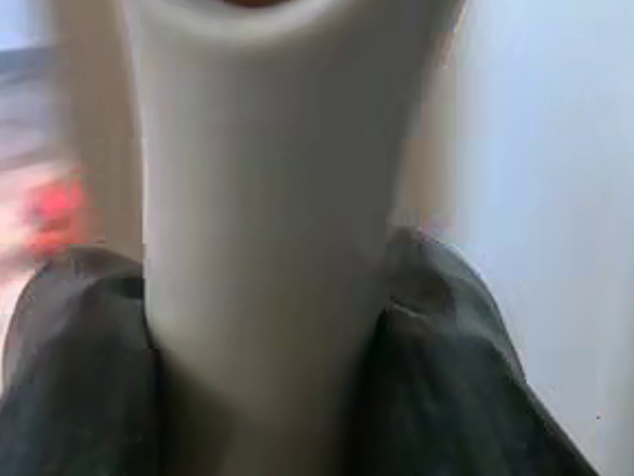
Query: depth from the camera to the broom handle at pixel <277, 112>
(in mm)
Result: About 62 millimeters
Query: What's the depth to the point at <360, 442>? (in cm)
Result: About 7.7 centimeters
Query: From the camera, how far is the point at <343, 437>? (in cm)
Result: About 8.5 centimeters
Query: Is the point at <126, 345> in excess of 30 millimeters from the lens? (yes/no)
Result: Yes
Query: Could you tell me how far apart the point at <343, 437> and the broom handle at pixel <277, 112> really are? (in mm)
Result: About 36 millimeters
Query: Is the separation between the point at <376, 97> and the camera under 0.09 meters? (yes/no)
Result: Yes
